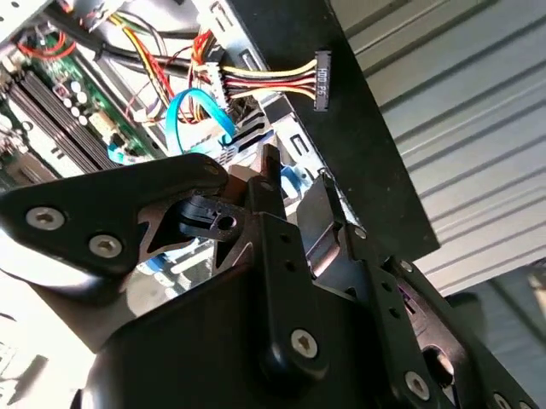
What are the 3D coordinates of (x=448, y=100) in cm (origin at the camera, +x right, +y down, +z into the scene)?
(17.7, -10.3, 33.7)

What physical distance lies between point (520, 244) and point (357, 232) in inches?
16.84

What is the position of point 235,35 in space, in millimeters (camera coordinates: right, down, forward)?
(-16, -73, 146)

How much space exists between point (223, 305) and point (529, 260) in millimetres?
519

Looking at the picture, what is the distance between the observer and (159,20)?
0.28m

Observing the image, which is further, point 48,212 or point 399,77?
point 399,77

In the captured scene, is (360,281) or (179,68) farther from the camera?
(179,68)

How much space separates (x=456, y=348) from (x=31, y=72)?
359 millimetres

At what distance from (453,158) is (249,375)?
1.242 ft

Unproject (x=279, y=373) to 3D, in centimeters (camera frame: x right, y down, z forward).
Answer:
(0.1, 3.1, 6.0)

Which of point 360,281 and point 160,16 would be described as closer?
point 360,281

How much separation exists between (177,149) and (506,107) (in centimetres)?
34.2

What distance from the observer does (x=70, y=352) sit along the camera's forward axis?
0.207 ft

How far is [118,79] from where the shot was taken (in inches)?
12.14

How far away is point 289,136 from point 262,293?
11.2 cm

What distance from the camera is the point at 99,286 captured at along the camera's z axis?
0.07m

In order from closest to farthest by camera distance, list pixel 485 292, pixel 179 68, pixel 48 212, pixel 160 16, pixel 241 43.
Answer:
1. pixel 48 212
2. pixel 241 43
3. pixel 179 68
4. pixel 160 16
5. pixel 485 292

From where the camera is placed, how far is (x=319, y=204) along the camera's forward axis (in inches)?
5.62

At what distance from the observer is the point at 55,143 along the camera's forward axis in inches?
12.56

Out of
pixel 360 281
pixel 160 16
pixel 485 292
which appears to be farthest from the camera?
pixel 485 292

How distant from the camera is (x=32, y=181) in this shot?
1.131ft

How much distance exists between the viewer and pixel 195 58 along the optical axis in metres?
0.17

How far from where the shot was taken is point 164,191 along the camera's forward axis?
9.2cm
